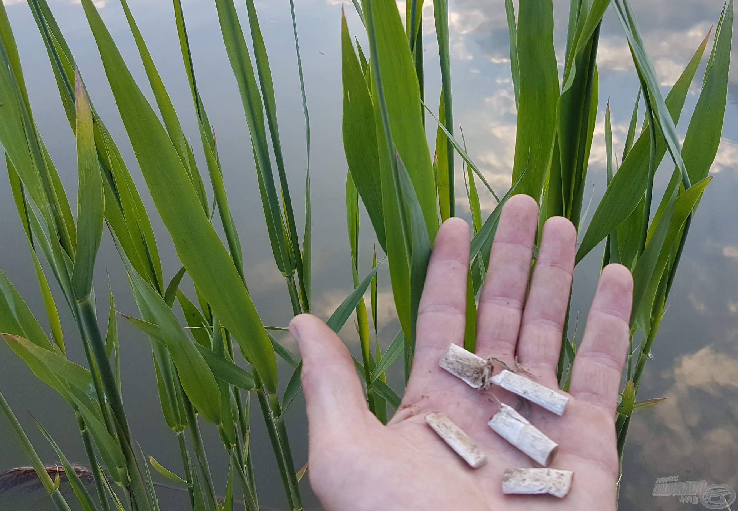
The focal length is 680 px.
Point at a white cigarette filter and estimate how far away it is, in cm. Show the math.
Pixel: (531, 391)
Opposite edges: (495, 374), (565, 406)
Size in pixels = √((565 - 495)² + (406 - 374)²) = 77 px
True size ≈ 3.0 cm
Distance = focal length × true size / size in pixels = 680 × 3.0 / 77 = 26.5 cm
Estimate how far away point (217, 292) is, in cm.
24.2
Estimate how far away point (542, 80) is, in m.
0.249
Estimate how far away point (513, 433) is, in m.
0.258
